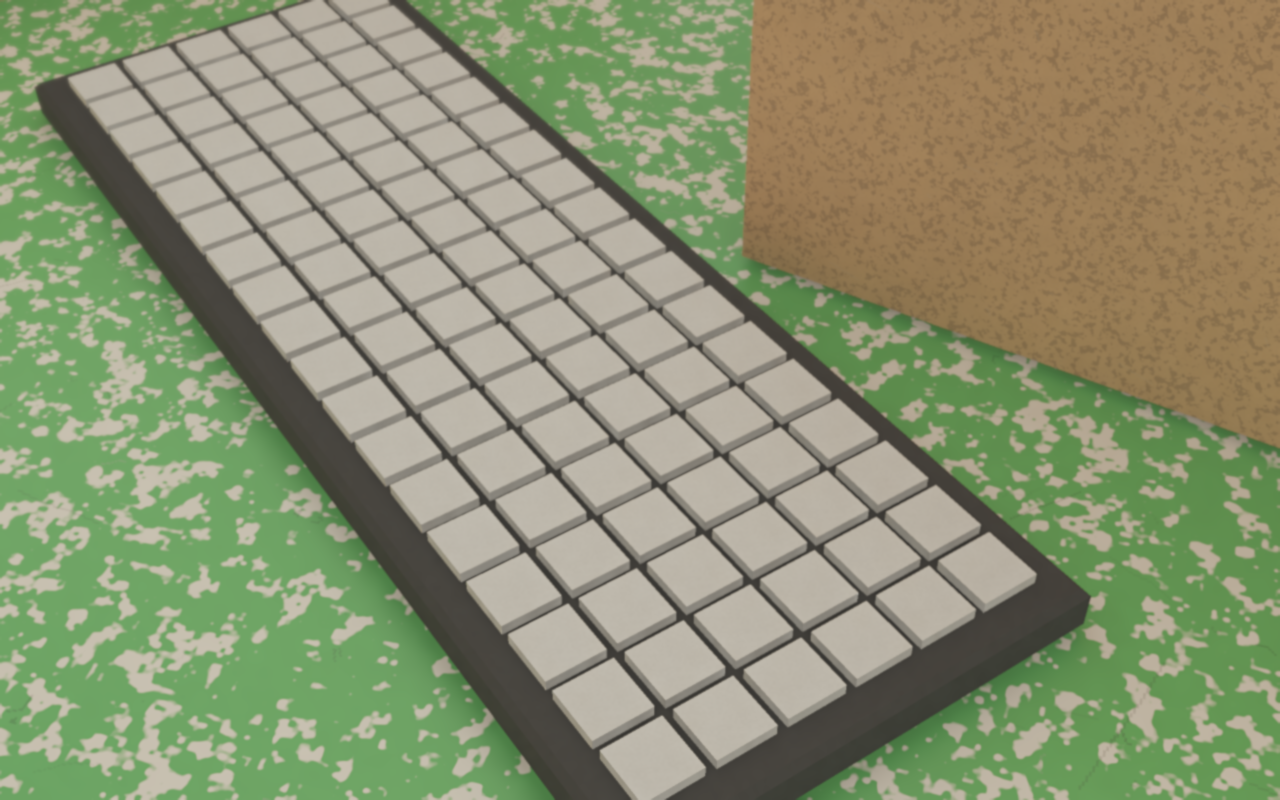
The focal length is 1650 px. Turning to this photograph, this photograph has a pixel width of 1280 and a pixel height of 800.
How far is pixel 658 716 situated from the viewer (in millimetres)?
360

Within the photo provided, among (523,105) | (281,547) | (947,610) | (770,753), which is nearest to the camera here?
(770,753)

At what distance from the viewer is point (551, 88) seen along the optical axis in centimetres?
57.2

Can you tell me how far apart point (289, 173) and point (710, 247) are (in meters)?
0.132

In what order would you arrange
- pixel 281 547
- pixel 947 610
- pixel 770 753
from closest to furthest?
1. pixel 770 753
2. pixel 947 610
3. pixel 281 547

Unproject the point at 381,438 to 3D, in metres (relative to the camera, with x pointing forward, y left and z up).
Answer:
(0.420, 0.066, -0.010)

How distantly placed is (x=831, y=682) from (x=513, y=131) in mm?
232

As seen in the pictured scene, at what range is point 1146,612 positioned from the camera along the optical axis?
39.9 cm

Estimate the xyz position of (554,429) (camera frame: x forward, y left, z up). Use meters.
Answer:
(0.422, 0.022, -0.008)

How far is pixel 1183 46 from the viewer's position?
38.3 centimetres

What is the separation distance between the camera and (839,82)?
0.441 metres

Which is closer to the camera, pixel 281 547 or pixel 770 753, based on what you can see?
pixel 770 753

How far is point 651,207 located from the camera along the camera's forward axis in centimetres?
52.1

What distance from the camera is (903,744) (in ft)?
1.217

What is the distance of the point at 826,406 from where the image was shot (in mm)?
428

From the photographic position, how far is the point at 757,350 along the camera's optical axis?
1.458ft

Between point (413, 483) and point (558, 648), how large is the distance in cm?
6.4

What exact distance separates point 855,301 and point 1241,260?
115 millimetres

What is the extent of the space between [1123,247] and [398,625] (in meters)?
0.207

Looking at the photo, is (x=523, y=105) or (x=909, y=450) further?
(x=523, y=105)

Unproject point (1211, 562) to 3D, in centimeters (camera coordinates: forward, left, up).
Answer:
(41.0, -14.2, -4.0)

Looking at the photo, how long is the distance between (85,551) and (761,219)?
20.9 centimetres

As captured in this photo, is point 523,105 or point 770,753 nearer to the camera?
point 770,753
